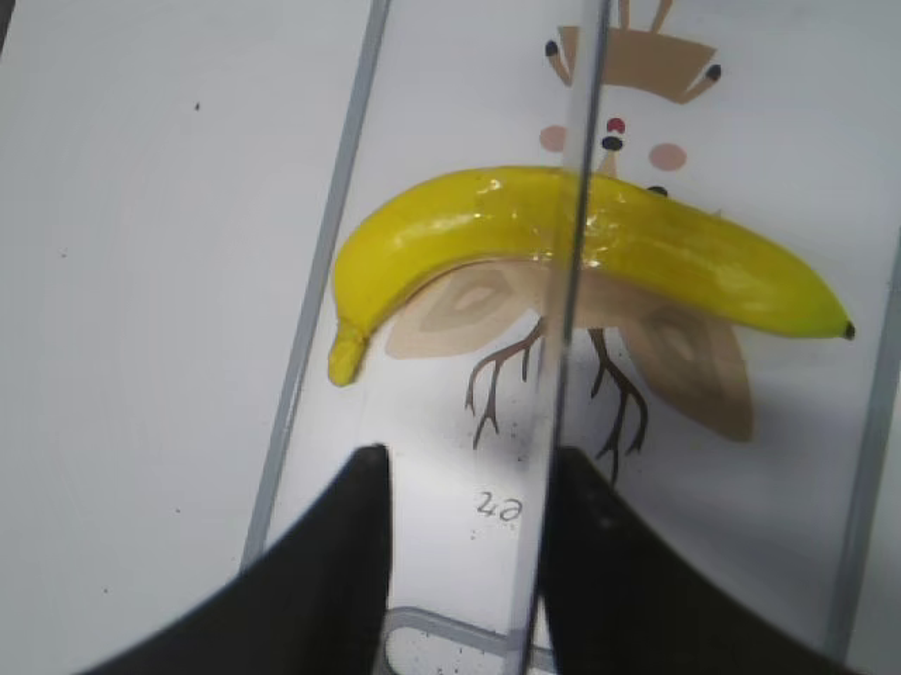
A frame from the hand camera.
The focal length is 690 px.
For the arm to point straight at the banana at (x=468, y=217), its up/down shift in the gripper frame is 2 cm up.
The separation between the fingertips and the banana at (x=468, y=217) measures 14 cm.
